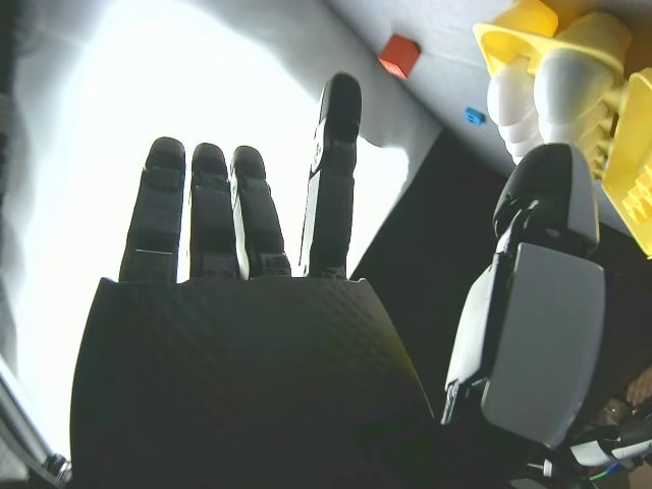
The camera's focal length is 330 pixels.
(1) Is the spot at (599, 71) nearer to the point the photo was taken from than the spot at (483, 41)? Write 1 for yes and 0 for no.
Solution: 1
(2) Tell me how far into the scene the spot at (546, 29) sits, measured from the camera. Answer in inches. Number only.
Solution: 7.8
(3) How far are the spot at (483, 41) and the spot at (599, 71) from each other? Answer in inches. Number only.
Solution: 3.1
